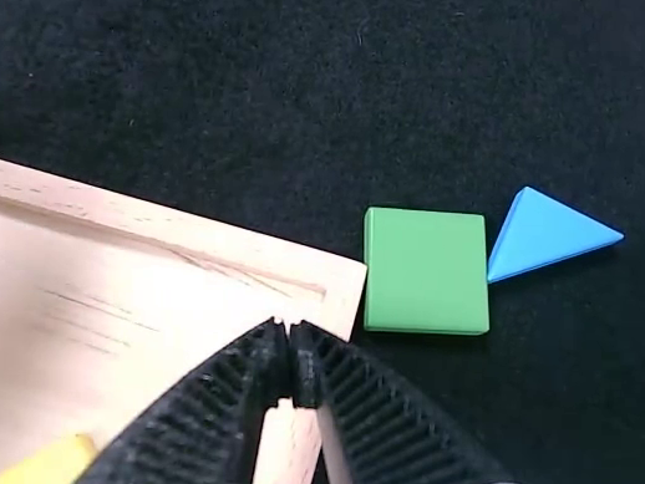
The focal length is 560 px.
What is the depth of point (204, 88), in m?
0.180
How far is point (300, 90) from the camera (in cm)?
18.4
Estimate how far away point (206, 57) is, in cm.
18.3
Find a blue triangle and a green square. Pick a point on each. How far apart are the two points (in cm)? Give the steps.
Blue triangle: pixel (548, 235), depth ≈ 17.3 cm
Green square: pixel (426, 271), depth ≈ 16.4 cm
Gap in the image plane ≈ 4.0 cm
Depth gap = 17.3 - 16.4 = 0.9 cm
Straight-line distance = √(gap in the image plane² + depth gap²) = √(4.0² + 0.9²) = 4.1 cm
